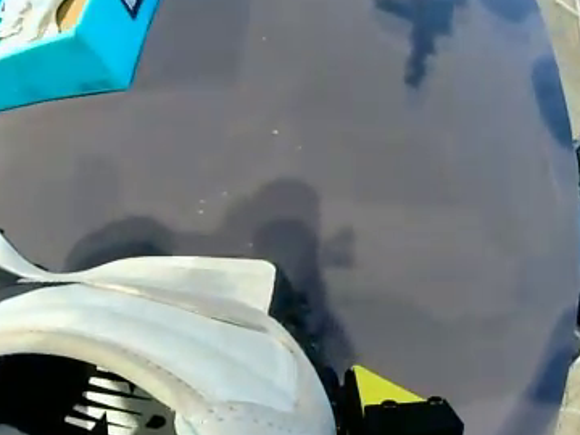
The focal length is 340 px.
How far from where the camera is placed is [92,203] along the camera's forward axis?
0.373 meters

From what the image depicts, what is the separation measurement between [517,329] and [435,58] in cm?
38.4

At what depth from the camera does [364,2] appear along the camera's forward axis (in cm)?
40.2

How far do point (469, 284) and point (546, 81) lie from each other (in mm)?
359

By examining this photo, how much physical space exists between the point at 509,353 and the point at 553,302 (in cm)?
10.2

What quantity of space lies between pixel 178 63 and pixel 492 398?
60.8 cm

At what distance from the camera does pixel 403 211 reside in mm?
375

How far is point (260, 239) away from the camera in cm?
37.1

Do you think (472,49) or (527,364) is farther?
(472,49)

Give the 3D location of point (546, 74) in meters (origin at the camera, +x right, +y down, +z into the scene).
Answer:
(0.404, -0.241, 0.399)

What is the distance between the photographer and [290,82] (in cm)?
38.8

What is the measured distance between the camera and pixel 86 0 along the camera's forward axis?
251 mm

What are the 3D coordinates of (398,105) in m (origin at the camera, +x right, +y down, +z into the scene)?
(0.130, -0.139, 0.387)

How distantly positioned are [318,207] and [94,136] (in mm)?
301

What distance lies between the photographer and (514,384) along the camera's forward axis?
0.355 metres

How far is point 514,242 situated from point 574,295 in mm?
153

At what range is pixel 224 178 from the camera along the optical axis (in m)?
0.377

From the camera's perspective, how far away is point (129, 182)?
375 millimetres

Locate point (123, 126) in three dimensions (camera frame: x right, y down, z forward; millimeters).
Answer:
(-211, -115, 382)
